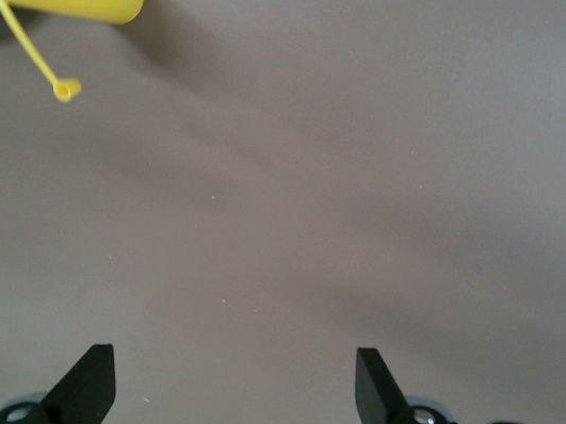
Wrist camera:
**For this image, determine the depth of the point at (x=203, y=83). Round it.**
33 cm

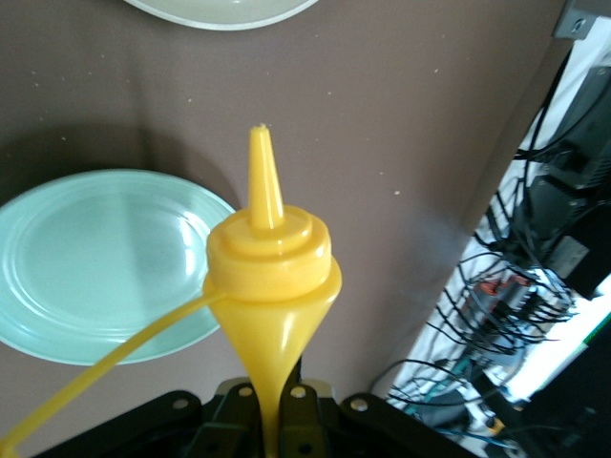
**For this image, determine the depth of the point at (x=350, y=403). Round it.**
11 cm

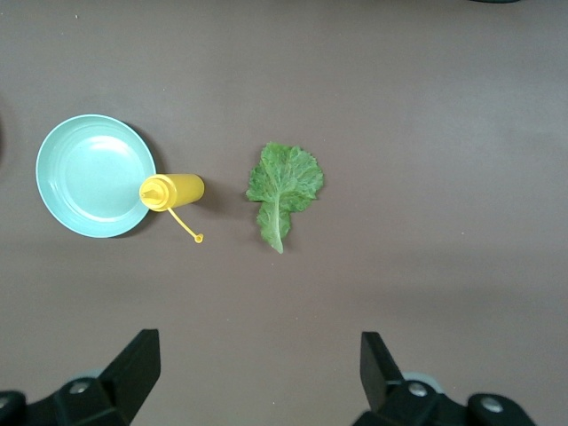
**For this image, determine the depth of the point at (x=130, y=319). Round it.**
61 cm

